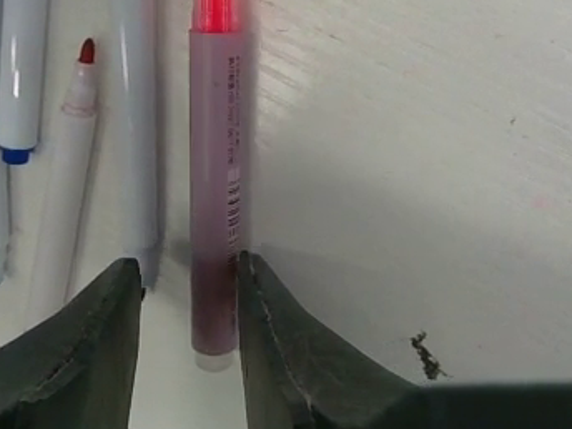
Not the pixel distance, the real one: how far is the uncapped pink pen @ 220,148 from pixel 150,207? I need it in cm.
The distance is about 2.7 cm.
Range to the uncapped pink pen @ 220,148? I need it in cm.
About 13.7 cm.
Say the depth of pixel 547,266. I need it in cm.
About 13.5 cm from the camera.
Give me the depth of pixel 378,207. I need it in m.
Approximately 0.140 m.
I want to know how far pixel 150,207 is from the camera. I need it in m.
Its depth is about 0.154 m.
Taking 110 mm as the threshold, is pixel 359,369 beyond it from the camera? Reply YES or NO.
NO
